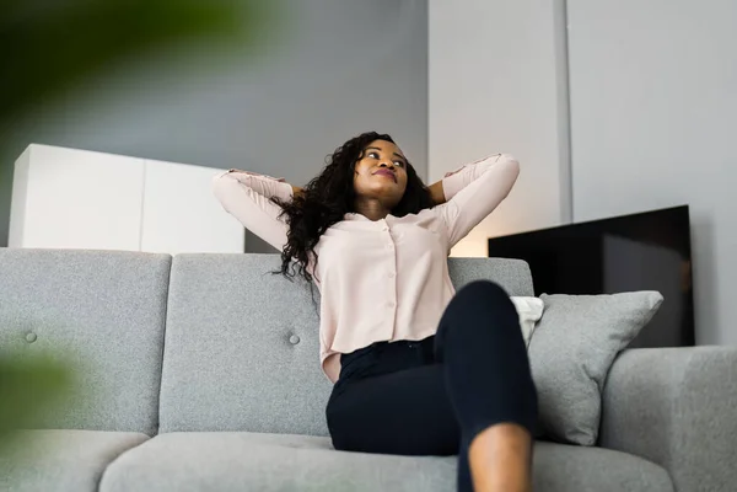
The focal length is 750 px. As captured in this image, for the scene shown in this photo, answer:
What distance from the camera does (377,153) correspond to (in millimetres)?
2094

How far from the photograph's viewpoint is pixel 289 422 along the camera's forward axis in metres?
1.73

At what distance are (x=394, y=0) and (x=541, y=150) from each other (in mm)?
1538

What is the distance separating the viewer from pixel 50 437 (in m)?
0.26

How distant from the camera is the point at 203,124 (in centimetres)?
402

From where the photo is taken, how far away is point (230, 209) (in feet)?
6.61

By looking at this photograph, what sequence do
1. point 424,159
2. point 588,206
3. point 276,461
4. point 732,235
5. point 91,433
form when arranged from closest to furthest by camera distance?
1. point 276,461
2. point 91,433
3. point 732,235
4. point 588,206
5. point 424,159

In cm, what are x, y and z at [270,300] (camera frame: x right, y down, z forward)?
(-24, 13, 183)

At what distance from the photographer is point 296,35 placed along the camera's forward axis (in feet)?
0.95

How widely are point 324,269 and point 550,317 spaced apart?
1.74 feet

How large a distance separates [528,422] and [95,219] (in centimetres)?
266

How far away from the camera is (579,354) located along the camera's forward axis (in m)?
1.51

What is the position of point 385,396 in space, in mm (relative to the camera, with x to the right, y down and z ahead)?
(30, 271, 1343)

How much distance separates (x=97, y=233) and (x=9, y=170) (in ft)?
10.6

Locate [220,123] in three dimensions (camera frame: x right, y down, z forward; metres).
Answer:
(-0.81, -0.67, 4.09)

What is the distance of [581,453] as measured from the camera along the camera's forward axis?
1.32m

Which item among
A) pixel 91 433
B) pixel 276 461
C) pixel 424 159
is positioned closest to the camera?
pixel 276 461

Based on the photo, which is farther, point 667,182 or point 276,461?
point 667,182

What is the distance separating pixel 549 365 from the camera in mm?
1536

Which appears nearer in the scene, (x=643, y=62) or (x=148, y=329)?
(x=148, y=329)

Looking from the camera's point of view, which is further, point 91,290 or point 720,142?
point 720,142

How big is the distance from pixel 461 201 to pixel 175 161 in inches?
89.9

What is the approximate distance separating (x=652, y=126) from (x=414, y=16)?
6.64ft
